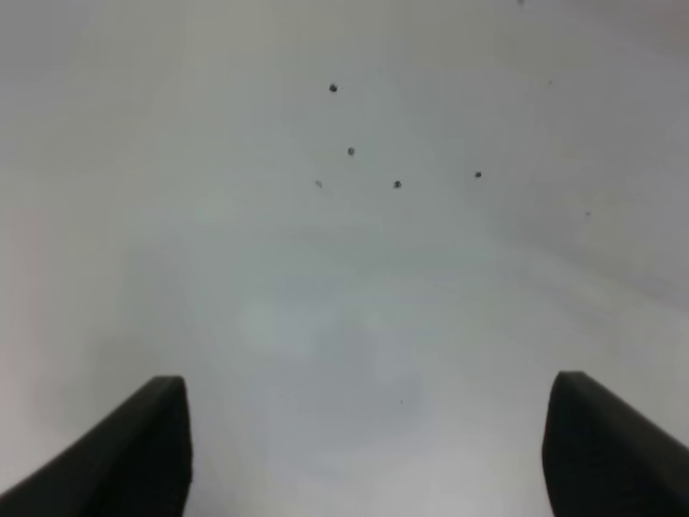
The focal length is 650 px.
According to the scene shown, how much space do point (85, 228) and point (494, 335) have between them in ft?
0.64

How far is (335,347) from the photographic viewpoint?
0.31 m

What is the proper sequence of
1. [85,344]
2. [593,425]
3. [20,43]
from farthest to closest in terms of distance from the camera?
[85,344] > [20,43] > [593,425]

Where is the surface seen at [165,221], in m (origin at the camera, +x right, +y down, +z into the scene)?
(-0.080, -0.015, 0.295)

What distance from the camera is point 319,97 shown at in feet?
0.90

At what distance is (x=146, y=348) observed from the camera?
316mm

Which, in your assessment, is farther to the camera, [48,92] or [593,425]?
[48,92]

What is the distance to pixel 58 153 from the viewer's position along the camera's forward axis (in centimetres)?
28.7

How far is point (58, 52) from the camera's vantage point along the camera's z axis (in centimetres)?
27.3

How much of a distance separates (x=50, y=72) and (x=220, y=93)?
7.1 centimetres

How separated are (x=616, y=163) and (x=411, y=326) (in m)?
0.11

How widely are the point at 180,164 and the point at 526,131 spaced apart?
0.15 metres

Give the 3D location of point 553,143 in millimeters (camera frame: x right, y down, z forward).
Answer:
(89, -47, 278)

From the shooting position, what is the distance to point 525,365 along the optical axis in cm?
31.2

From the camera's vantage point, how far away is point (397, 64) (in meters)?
0.27

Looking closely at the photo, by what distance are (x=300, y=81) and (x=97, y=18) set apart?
85 mm

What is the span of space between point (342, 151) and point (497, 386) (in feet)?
0.45

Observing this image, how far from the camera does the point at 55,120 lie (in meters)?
0.28

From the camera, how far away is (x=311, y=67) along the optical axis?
0.27m

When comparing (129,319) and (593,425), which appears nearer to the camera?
(593,425)

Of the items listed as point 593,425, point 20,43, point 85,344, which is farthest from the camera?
point 85,344

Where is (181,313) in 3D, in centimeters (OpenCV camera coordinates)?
(-7.7, 2.8, 31.0)
